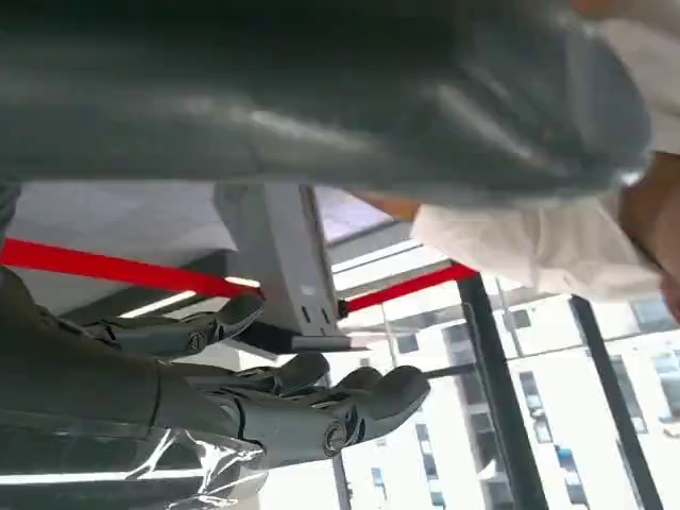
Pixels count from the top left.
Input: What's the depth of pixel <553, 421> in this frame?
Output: about 293.8 cm
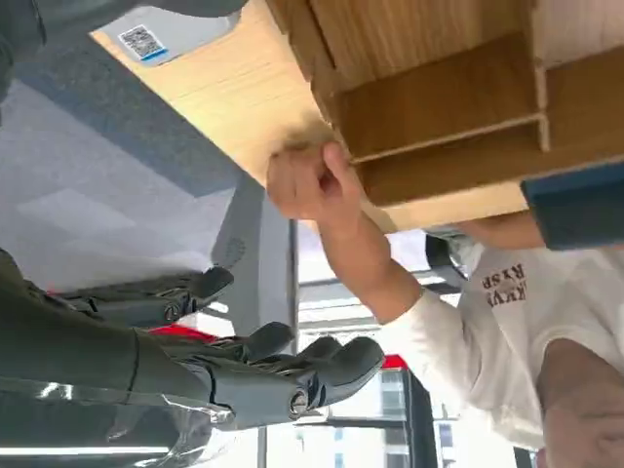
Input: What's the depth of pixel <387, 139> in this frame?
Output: about 23.8 cm
